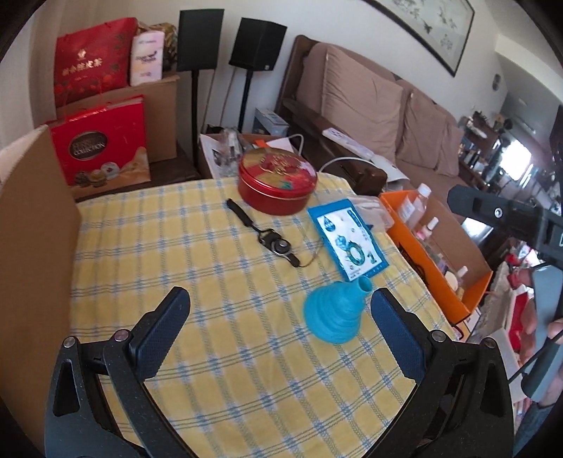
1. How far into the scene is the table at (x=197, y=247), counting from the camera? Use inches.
9.3 inches
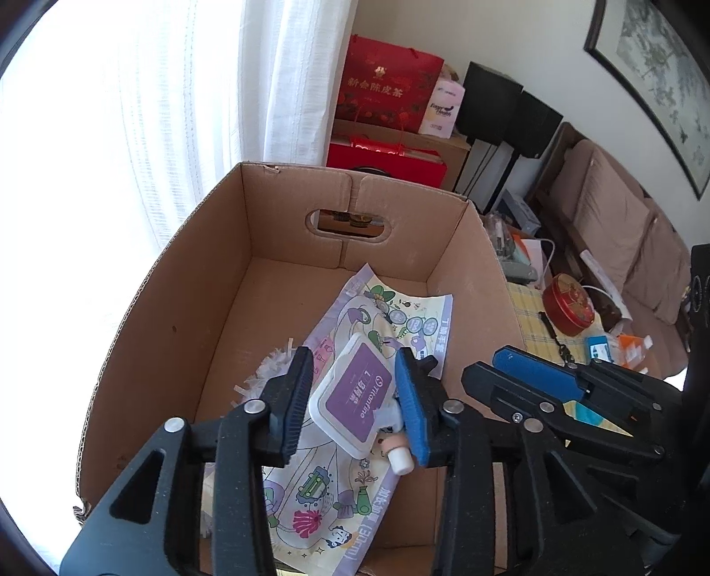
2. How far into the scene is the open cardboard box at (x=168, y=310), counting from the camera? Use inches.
6.8 inches
